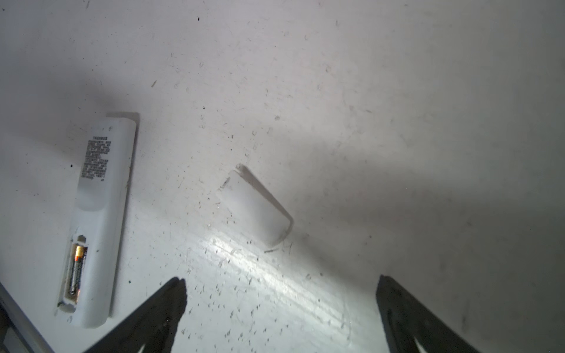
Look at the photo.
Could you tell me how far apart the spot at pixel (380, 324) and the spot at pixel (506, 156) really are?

120 mm

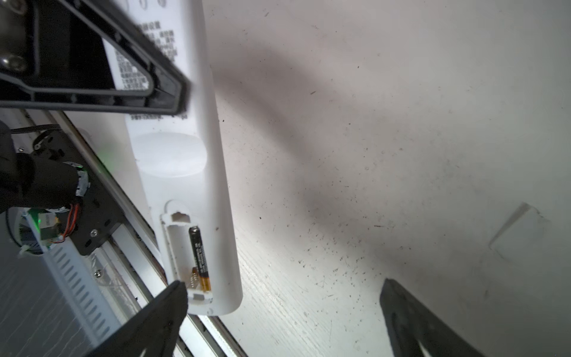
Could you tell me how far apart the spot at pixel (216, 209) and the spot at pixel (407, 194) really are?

227 mm

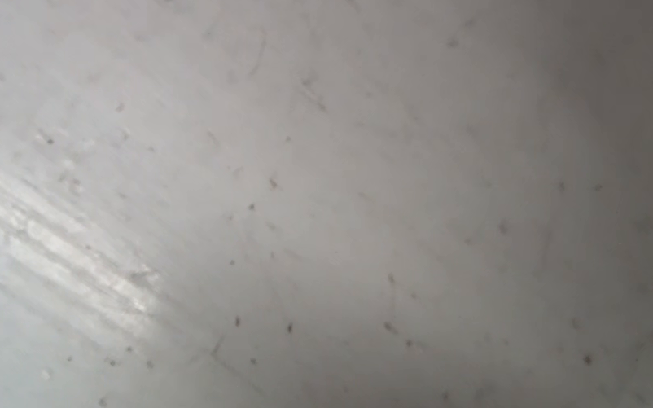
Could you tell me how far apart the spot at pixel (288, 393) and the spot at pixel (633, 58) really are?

69 mm

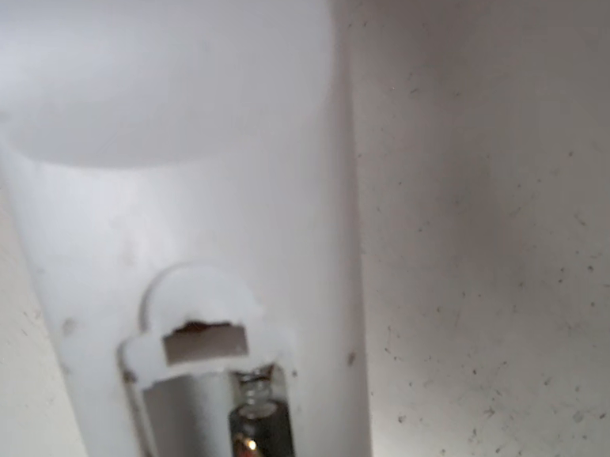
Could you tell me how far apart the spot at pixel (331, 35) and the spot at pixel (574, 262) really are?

160 mm

